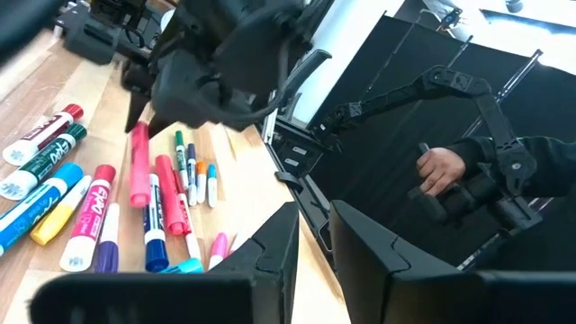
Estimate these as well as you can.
Along the gripper's pointing direction, how far is the fingertip plane from the green marker at (181, 151)? Answer: Roughly 29.4 cm.
How close are the fingertips to the light blue marker at (22, 216), distance-wise? Answer: Roughly 21.9 cm.
Would the gripper have to move left or right to meet the green marker at (181, 151)? Answer: Left.
